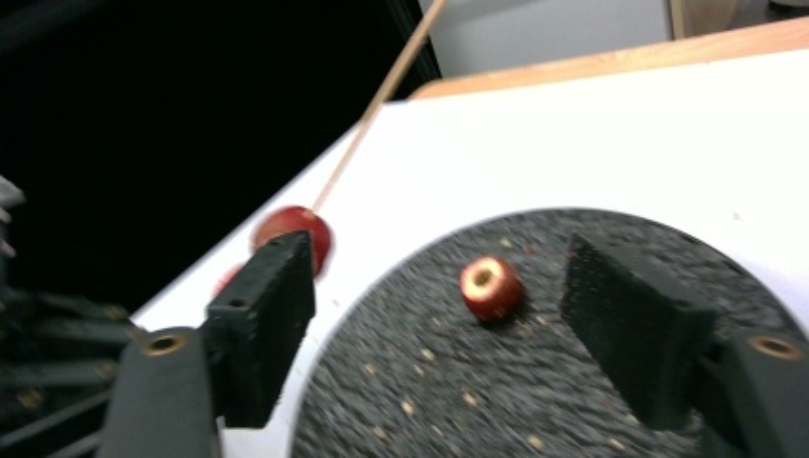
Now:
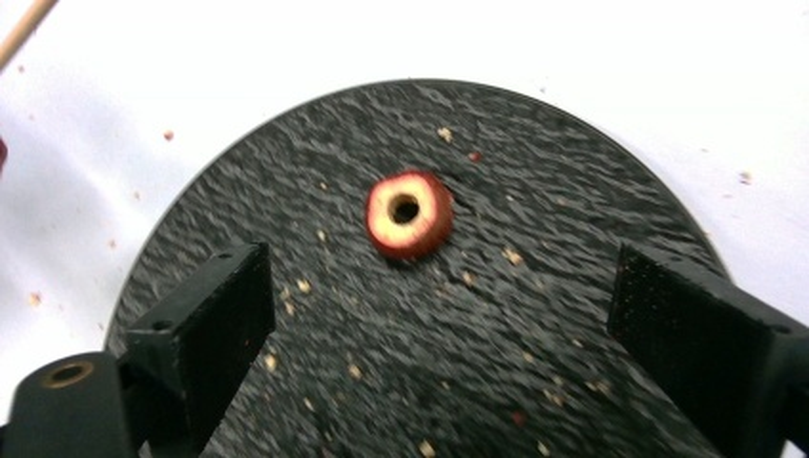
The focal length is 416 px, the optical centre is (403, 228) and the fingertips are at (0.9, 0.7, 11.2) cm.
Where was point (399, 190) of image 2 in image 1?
[479, 266]
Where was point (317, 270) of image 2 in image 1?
[438, 341]
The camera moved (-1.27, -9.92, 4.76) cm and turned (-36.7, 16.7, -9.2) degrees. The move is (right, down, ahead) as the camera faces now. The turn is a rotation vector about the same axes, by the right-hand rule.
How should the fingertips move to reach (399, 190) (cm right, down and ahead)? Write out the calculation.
Match in image 1: (479, 266)
Lens distortion: small
Corrected for the turn = (479, 266) rotated by (36.7, -16.7, 9.2) degrees = (371, -23)
Shift in y = -23 − 190 = -213 px
Pixels from centre = -23 − 228 = -251 px
Depth = (focal length × move down − pixels from centre × move ahead) ÷ shift = (416 × (-9.92) − (-251) × 4.76) ÷ (-213) = (-4126.72 − (-1194.76)) ÷ (-213) = -2931.96 ÷ (-213) = 13.8 cm
Right of the camera = (x − centre x) × depth ÷ focal length = (399 − 403) × 13.8 ÷ 416 = -0.1 cm
Down from the camera = (y − centre y) × depth ÷ focal length = (190 − 228) × 13.8 ÷ 416 = -1.3 cm
From the fingertips = (right, down, depth) − fingertips = (-0.1, -1.3, 13.8) − (0.9, 0.7, 11.2) = (-1.0, -2.0, 2.6) cm
If I closed now, would that point be between the fingertips? no
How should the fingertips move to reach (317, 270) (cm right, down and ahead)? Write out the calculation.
Match in image 1: (438, 341)
Lens distortion: small
Corrected for the turn = (438, 341) rotated by (36.7, -16.7, 9.2) degrees = (314, 56)
Shift in y = 56 − 270 = -214 px
Pixels from centre = 56 − 228 = -172 px
Depth = (focal length × move down − pixels from centre × move ahead) ÷ shift = (416 × (-9.92) − (-172) × 4.76) ÷ (-214) = (-4126.72 − (-818.72)) ÷ (-214) = -3308 ÷ (-214) = 15.5 cm
Right of the camera = (x − centre x) × depth ÷ focal length = (317 − 403) × 15.5 ÷ 416 = -3.2 cm
Down from the camera = (y − centre y) × depth ÷ focal length = (270 − 228) × 15.5 ÷ 416 = 1.6 cm
From the fingertips = (right, down, depth) − fingertips = (-3.2, 1.6, 15.5) − (0.9, 0.7, 11.2) = (-4.1, 0.9, 4.3) cm
If I closed now, would that point be between the fingertips? no
